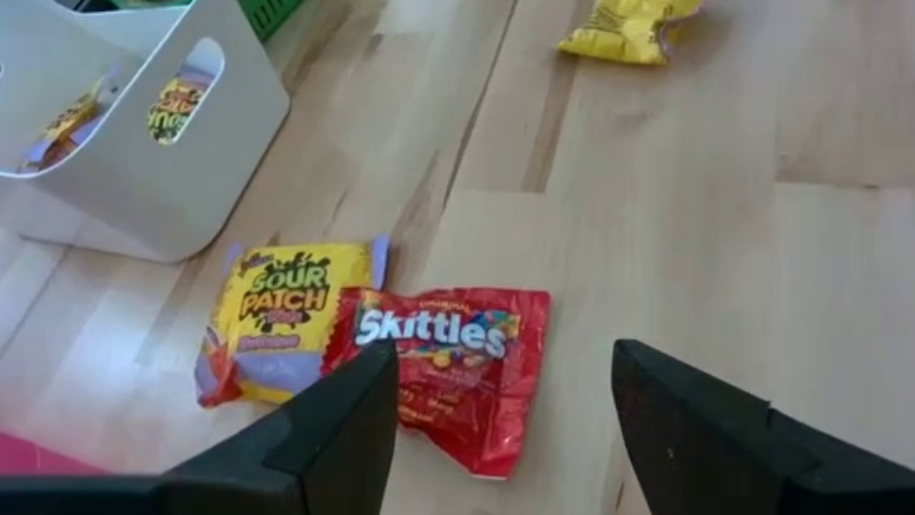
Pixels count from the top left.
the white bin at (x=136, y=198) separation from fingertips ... 20 cm
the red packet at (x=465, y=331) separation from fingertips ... 9 cm
